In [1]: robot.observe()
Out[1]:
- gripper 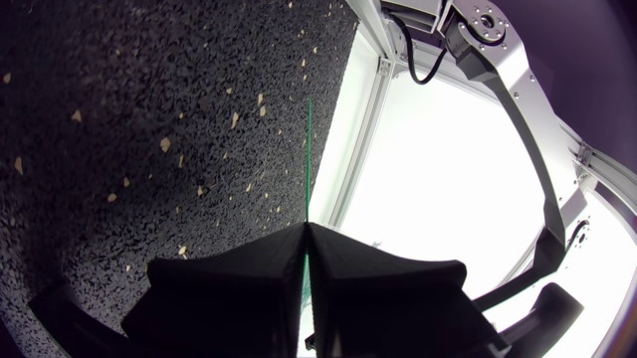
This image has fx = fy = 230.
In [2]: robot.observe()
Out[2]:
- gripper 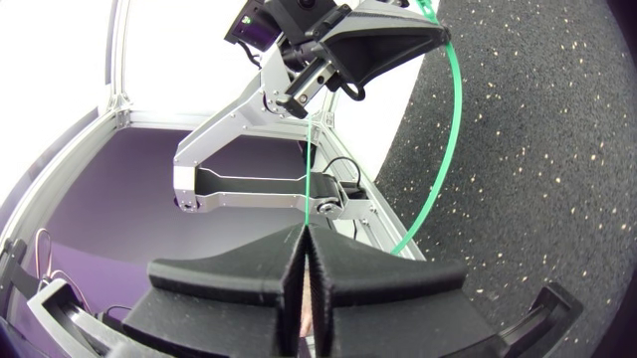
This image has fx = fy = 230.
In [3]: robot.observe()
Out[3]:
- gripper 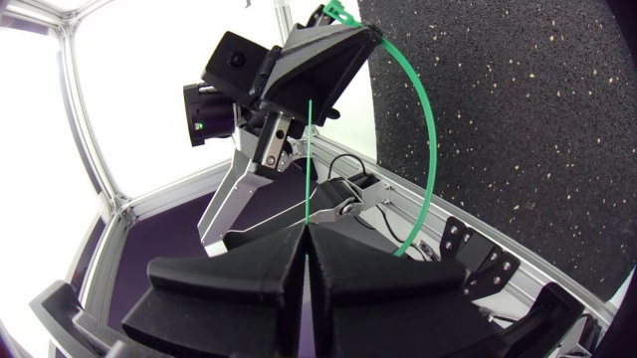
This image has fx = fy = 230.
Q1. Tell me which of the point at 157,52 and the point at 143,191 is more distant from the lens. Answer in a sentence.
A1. I'd go with the point at 143,191.

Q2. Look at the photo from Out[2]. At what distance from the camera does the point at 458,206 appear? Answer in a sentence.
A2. I'd say 28.2 cm.

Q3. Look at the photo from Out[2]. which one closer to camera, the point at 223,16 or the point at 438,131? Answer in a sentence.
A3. The point at 438,131 is in front.

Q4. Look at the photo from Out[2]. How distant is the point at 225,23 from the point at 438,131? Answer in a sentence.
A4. I get 64.1 cm.

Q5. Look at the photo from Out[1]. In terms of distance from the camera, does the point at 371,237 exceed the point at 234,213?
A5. Yes.

